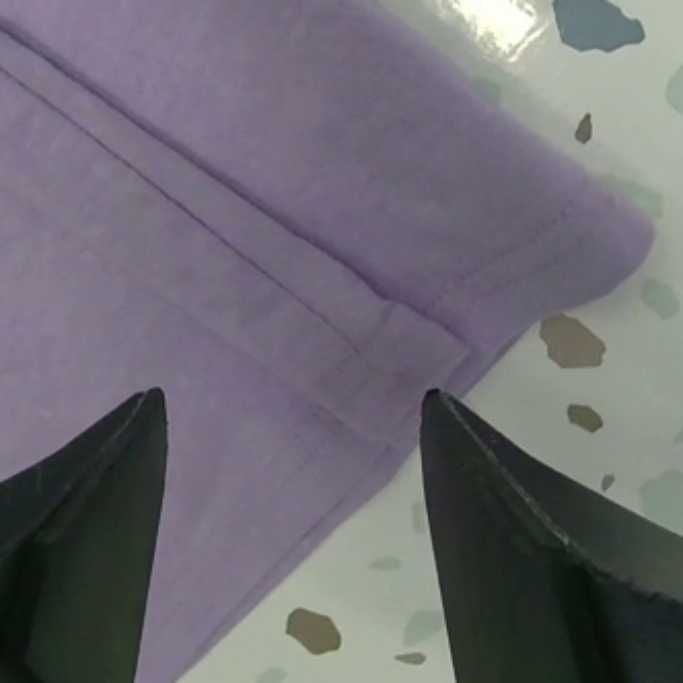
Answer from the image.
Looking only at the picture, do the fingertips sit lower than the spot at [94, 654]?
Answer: No
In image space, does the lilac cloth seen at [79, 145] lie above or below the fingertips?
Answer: Above
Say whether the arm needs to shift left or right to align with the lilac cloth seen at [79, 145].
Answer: Left
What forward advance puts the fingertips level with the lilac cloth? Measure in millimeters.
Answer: About 65 millimetres
